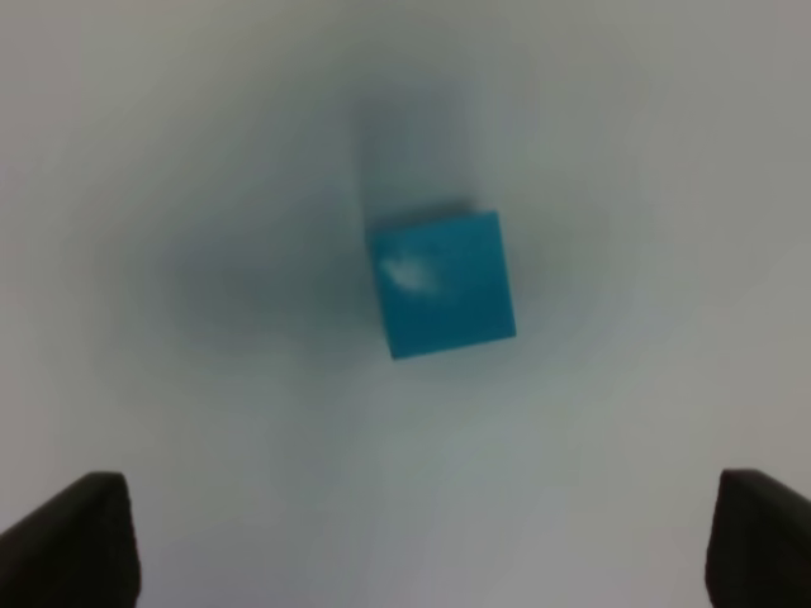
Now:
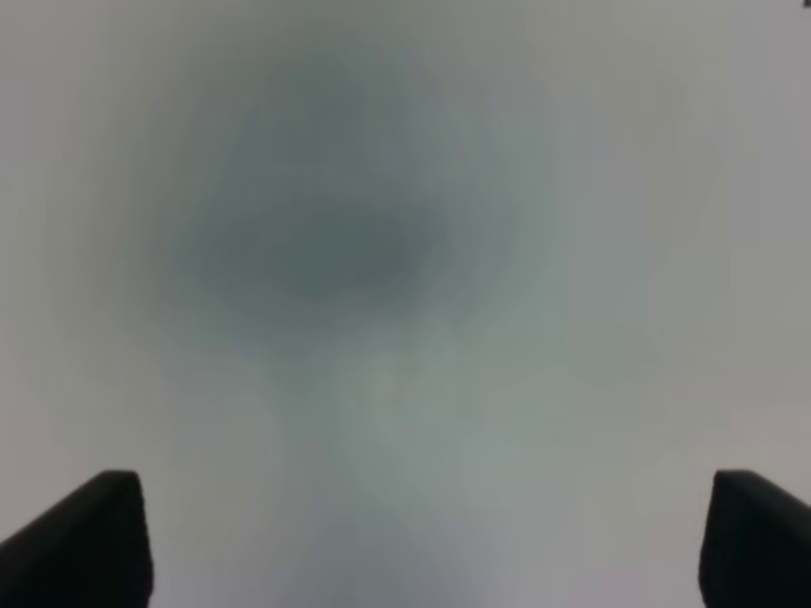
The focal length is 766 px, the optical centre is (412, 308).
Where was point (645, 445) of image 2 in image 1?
[429, 398]
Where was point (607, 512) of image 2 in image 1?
[393, 489]
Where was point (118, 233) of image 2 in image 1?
out of view
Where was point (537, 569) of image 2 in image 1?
[311, 572]
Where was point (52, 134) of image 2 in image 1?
out of view
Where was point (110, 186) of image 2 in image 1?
out of view
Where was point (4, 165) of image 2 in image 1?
out of view
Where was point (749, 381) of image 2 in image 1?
[556, 300]
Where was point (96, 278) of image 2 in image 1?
out of view
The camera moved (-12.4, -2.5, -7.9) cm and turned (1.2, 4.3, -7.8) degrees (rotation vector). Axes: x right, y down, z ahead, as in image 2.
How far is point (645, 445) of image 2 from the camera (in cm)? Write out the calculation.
Same point in image 1: (429, 398)
Lens distortion: small
Corrected for the turn = (429, 398) rotated by (-1.2, -4.3, 7.8) degrees = (358, 412)
Disparity in x = 358 - 645 = -287 px
Pixels from centre = 358 - 412 = -54 px
Depth = (focal length × move right - pixels from centre × move ahead) / disparity = (766 × (-12.4) - (-54) × (-7.9)) / (-287) = (-9498.4 - 426.6) / (-287) = -9925 / (-287) = 34.6 cm
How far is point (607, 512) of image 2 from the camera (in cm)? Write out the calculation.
Same point in image 1: (393, 489)
Lens distortion: small
Corrected for the turn = (393, 489) rotated by (-1.2, -4.3, 7.8) degrees = (309, 499)
Disparity in x = 309 - 607 = -298 px
Pixels from centre = 309 - 412 = -103 px
Depth = (focal length × move right - pixels from centre × move ahead) / disparity = (766 × (-12.4) - (-103) × (-7.9)) / (-298) = (-9498.4 - 813.7) / (-298) = -10312.1 / (-298) = 34.6 cm
